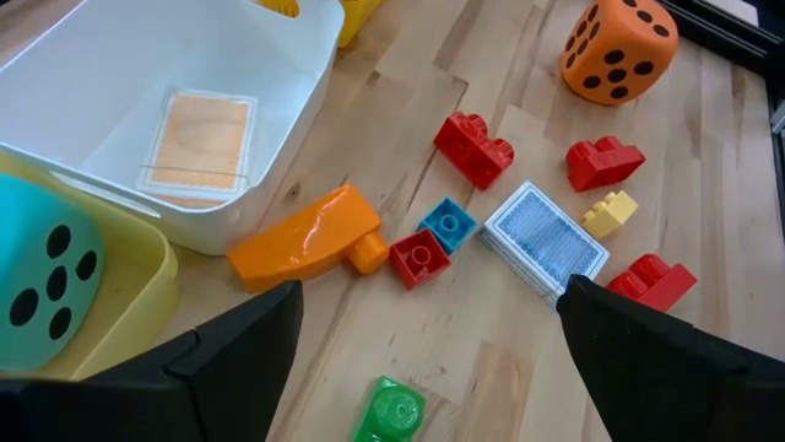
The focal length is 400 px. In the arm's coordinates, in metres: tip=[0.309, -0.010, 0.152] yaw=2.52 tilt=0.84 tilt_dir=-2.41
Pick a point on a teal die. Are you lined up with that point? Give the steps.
Teal die: at (44, 289)
Spot straight below the gripper: (351, 367)
Error right in the image ≈ -0.158 m
Error up in the image ≈ 0.025 m
Image right, in the arm's axes = (cos(yaw), sin(yaw)) = (cos(2.52), sin(2.52)) = (-0.813, 0.582)
Image up, in the arm's axes = (-sin(yaw), cos(yaw)) = (-0.582, -0.813)
Move = error right × image right + error up × image up = -0.158 × (-0.813, 0.582) + 0.025 × (-0.582, -0.813) = (0.114, -0.112) m
Target = tip + move = (0.309, -0.010) + (0.114, -0.112) = (0.423, -0.122) m
Length of the move = √(0.114² + (-0.112)²) = 0.160 m
Lined up (within 0.02 m)? 0.160 ≥ 0.02, so no
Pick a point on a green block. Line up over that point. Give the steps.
Green block: at (393, 411)
Spot straight below the gripper: (351, 367)
Error right in the image ≈ 0.019 m
Error up in the image ≈ -0.027 m
Image right, in the arm's axes = (cos(yaw), sin(yaw)) = (cos(2.52), sin(2.52)) = (-0.813, 0.582)
Image up, in the arm's axes = (-sin(yaw), cos(yaw)) = (-0.582, -0.813)
Move = error right × image right + error up × image up = 0.019 × (-0.813, 0.582) + (-0.027) × (-0.582, -0.813) = (0.000, 0.033) m
Target = tip + move = (0.309, -0.010) + (0.000, 0.033) = (0.309, 0.023) m
Length of the move = √(0.000² + 0.033²) = 0.033 m
Already lined up (within 0.02 m)? 0.033 ≥ 0.02, so no
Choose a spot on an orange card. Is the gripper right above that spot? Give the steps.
Orange card: at (201, 140)
Spot straight below the gripper: (351, 367)
Error right in the image ≈ -0.116 m
Error up in the image ≈ 0.143 m
Image right, in the arm's axes = (cos(yaw), sin(yaw)) = (cos(2.52), sin(2.52)) = (-0.813, 0.582)
Image up, in the arm's axes = (-sin(yaw), cos(yaw)) = (-0.582, -0.813)
Move = error right × image right + error up × image up = -0.116 × (-0.813, 0.582) + 0.143 × (-0.582, -0.813) = (0.011, -0.184) m
Target = tip + move = (0.309, -0.010) + (0.011, -0.184) = (0.320, -0.194) m
Length of the move = √(0.011² + (-0.184)²) = 0.184 m
Lined up (within 0.02 m)? 0.184 ≥ 0.02, so no
